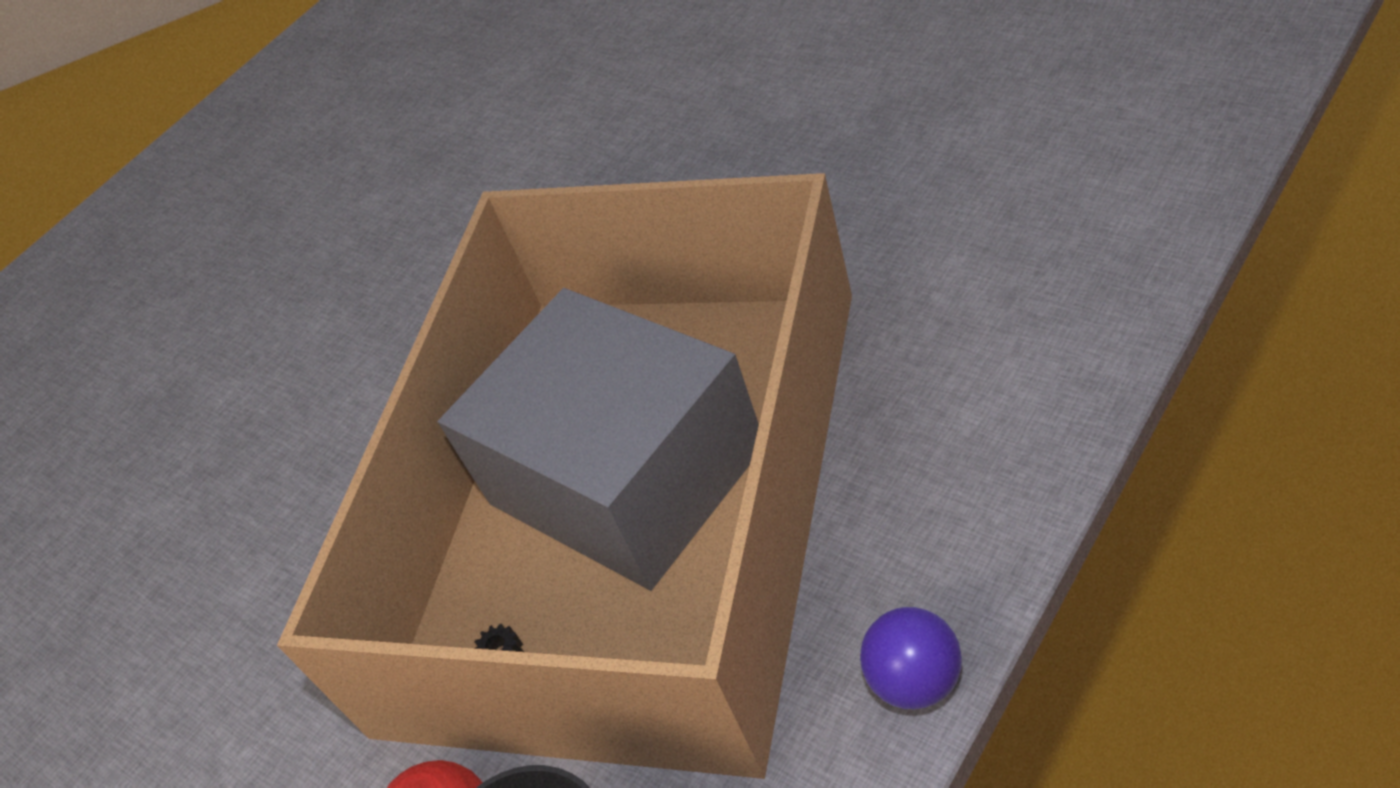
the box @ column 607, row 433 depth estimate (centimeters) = 79
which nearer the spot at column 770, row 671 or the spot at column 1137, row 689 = spot at column 770, row 671
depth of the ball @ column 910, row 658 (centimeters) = 69
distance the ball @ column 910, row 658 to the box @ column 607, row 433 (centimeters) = 23
